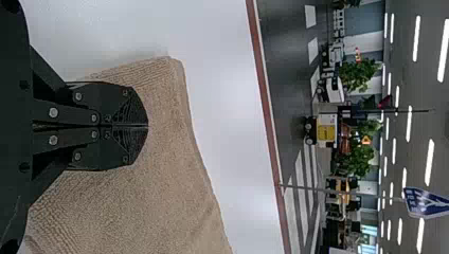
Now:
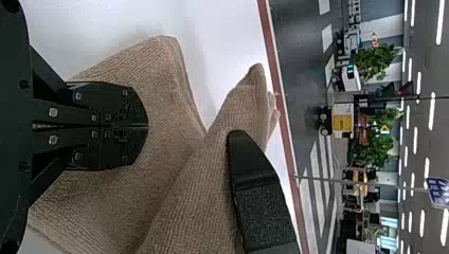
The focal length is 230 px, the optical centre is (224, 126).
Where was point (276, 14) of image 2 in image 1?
[265, 25]
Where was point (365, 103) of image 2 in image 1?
[348, 114]
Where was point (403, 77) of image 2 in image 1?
[383, 91]
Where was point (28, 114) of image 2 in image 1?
on the gripper
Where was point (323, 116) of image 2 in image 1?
[308, 126]
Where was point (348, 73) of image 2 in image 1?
[333, 85]
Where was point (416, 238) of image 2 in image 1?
[394, 246]
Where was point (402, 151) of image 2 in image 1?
[382, 161]
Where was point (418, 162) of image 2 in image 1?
[397, 172]
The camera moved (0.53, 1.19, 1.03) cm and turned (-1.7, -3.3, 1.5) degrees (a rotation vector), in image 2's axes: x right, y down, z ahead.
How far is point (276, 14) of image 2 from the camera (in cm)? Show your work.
In image 1: (265, 25)
Lens distortion: small
With the camera's turn undone = (265, 25) rotated by (1.7, 3.3, -1.5) degrees = (277, 14)
Shift in x = 277 - 276 = 1 px, too small to triangulate
Depth ≈ 298.7 cm
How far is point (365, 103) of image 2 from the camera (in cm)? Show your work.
In image 1: (348, 114)
Lens distortion: small
With the camera's turn undone = (348, 114) rotated by (1.7, 3.3, -1.5) degrees = (366, 103)
Shift in x = 366 - 365 = 1 px, too small to triangulate
Depth ≈ 662.7 cm
